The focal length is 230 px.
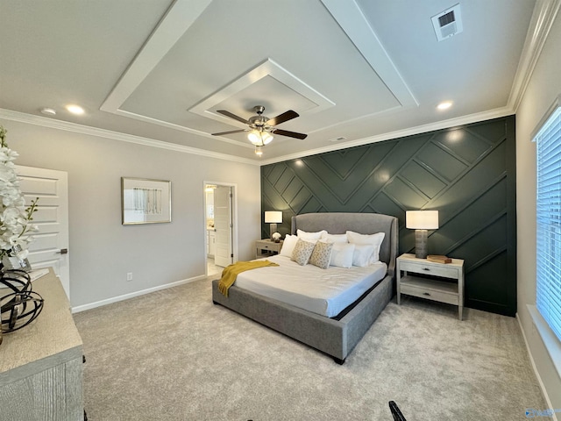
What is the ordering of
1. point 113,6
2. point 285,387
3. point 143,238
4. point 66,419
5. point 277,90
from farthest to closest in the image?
point 143,238
point 277,90
point 285,387
point 113,6
point 66,419

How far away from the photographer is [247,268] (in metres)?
3.34

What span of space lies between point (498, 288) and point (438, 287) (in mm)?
745

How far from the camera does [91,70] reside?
2.05 meters

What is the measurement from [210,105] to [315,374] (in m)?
2.96

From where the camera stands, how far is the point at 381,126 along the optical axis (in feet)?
11.6

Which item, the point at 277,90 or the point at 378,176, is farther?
the point at 378,176

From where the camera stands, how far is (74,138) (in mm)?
3289

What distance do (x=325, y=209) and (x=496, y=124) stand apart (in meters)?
2.81

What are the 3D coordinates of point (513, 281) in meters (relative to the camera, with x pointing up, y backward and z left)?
(-0.91, -2.94, -2.97)

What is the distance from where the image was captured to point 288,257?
407 centimetres

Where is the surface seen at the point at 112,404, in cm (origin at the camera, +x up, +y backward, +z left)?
(-146, -174, 126)

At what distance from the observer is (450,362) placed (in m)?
2.12

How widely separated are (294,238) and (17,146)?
4056mm

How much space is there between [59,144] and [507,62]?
516 cm

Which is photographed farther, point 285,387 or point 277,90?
point 277,90

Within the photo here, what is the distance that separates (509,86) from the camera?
94.9 inches

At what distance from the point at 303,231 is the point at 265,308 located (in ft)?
7.42

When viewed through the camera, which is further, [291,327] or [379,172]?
[379,172]

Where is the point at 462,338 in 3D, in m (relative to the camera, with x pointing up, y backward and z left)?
(-1.39, -2.51, -1.98)

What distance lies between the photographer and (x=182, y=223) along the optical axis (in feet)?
14.6

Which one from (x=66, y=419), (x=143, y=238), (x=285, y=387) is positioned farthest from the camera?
(x=143, y=238)

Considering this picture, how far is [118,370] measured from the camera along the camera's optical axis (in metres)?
2.09
